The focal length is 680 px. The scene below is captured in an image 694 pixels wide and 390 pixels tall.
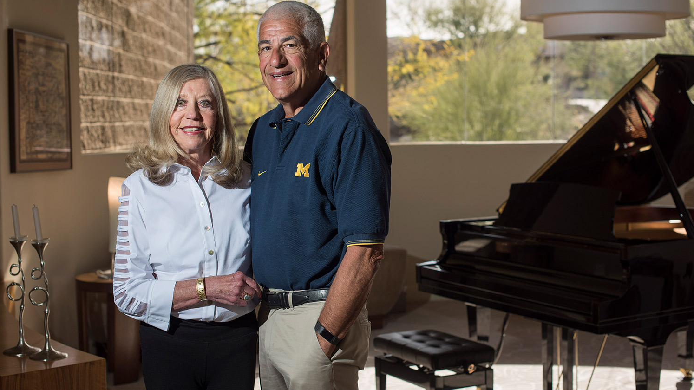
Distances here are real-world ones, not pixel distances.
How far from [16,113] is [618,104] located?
314cm

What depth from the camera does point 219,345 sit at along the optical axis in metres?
1.85

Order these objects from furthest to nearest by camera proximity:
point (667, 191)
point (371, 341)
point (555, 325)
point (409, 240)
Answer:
point (409, 240) → point (371, 341) → point (667, 191) → point (555, 325)

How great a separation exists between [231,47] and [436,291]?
331 cm

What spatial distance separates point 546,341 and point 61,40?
332cm

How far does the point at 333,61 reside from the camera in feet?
20.2

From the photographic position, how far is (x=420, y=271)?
381cm

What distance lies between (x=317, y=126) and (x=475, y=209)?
4.88 metres

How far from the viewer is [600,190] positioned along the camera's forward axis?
3.15 metres

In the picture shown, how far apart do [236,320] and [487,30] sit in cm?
554

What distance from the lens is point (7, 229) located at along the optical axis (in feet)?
11.8

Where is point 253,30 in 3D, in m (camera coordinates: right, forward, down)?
(-0.84, 6.05, -1.48)

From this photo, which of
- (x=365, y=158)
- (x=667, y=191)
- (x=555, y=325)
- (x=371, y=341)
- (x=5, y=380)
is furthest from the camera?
(x=371, y=341)

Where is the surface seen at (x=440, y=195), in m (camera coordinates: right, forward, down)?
(0.90, 6.46, 0.01)

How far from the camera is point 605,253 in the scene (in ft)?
9.97

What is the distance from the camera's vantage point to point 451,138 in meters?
6.74

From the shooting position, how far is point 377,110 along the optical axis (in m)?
6.10

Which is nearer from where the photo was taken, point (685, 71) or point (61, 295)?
point (685, 71)

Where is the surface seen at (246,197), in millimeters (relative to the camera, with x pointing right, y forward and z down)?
(-293, 1968, 7)

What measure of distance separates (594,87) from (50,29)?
530 centimetres

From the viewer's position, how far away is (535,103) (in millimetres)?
6882

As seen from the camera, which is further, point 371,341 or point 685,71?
point 371,341
